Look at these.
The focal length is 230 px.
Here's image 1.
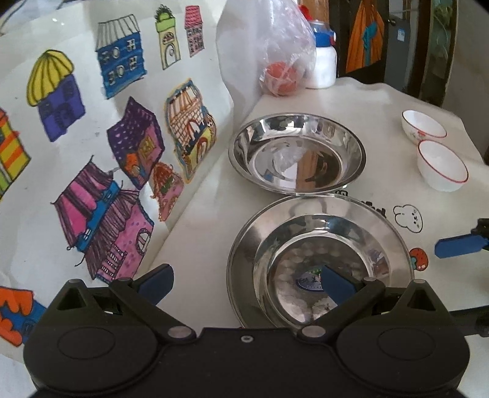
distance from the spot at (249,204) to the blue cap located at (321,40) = 38 centimeters.
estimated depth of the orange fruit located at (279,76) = 37 centimeters.
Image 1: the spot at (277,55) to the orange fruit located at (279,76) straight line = 4 centimeters.
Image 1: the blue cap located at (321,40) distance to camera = 35 centimeters.
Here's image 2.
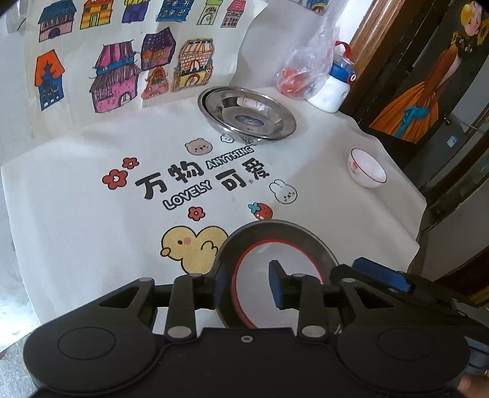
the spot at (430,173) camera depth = 156 centimeters.
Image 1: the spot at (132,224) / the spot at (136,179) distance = 4 centimeters.
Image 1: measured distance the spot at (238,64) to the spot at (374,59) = 107 centimeters.
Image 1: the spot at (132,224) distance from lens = 18 centimeters.
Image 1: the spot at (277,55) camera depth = 34 centimeters.
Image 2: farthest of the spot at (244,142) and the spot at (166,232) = The spot at (244,142).
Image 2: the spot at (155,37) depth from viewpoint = 23 centimeters.
